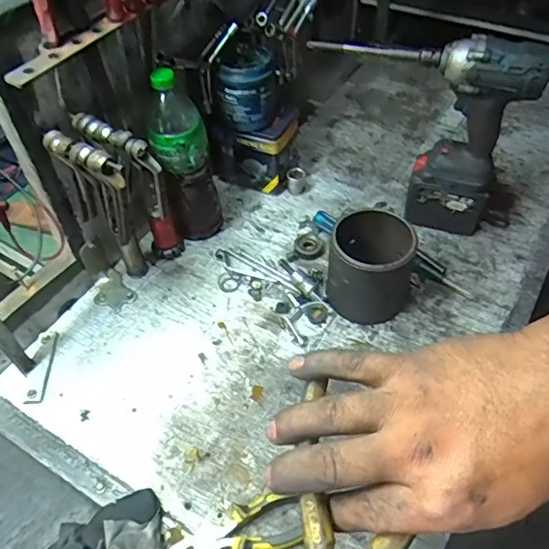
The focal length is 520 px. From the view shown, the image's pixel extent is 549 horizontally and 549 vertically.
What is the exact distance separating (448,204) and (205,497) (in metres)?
0.543

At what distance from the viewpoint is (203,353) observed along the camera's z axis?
0.712 meters

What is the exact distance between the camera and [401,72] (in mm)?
1147

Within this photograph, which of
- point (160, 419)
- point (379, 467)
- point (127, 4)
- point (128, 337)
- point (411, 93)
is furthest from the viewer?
point (411, 93)

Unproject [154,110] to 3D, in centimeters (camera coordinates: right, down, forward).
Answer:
(-15.7, -21.4, 67.7)

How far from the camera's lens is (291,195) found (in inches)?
35.65

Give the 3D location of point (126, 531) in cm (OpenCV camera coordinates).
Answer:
(-15.8, 27.4, 55.4)

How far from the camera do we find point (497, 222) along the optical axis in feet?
2.813

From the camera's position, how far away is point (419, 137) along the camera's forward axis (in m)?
1.018

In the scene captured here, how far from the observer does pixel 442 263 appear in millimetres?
800

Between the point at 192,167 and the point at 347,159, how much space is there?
0.350 meters

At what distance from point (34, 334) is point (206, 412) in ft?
0.887

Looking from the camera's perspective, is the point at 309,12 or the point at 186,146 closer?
the point at 186,146

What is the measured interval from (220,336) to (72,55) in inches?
15.45

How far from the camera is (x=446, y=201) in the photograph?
2.611ft

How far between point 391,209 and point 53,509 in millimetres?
666

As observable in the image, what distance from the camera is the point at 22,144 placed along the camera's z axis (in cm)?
58.2

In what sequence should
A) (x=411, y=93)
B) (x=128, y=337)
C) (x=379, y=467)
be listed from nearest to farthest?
(x=379, y=467) → (x=128, y=337) → (x=411, y=93)

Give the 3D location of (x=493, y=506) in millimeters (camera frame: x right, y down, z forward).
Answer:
(100, 106, 237)

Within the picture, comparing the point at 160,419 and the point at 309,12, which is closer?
the point at 160,419

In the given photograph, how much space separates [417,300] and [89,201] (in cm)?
47.3

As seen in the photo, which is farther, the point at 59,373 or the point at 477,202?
the point at 477,202

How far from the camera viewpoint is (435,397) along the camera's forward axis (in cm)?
26.0
